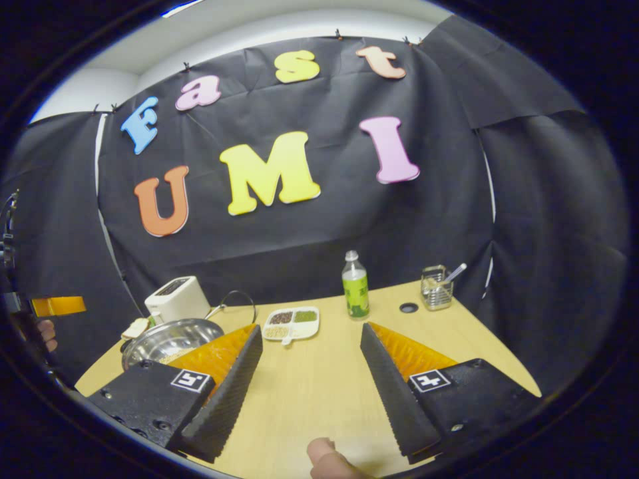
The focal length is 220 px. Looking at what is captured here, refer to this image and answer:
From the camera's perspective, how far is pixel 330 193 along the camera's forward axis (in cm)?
77.1

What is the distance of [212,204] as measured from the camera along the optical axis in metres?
0.752

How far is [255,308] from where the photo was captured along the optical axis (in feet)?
2.311

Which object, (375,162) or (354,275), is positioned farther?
(375,162)

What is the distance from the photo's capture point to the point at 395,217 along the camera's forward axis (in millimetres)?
785

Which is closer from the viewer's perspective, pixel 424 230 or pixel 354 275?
pixel 354 275

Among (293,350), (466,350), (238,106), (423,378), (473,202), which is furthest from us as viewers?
(473,202)

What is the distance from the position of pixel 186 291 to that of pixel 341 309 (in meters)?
0.509

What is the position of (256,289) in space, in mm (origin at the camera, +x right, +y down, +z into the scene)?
(-258, 231, 833)

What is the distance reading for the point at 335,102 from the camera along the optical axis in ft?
2.273

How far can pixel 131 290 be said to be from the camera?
0.763 meters

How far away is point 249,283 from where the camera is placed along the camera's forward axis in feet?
2.710

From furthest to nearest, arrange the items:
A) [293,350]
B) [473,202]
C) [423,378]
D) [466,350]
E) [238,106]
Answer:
1. [473,202]
2. [238,106]
3. [293,350]
4. [466,350]
5. [423,378]

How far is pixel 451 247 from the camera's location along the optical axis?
798 mm

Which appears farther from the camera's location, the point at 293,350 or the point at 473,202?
the point at 473,202

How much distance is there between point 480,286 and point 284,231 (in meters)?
0.990

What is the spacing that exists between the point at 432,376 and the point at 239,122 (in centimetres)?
92.1

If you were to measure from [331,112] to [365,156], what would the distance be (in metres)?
0.250

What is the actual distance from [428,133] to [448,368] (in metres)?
0.937

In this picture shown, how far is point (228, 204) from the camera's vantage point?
0.761 m

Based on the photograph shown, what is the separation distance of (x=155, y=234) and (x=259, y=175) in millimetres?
557

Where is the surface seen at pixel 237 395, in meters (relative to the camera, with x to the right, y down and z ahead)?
(-0.038, 0.083, 0.069)

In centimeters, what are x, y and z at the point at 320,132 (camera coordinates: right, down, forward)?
(0.9, -46.5, 72.3)
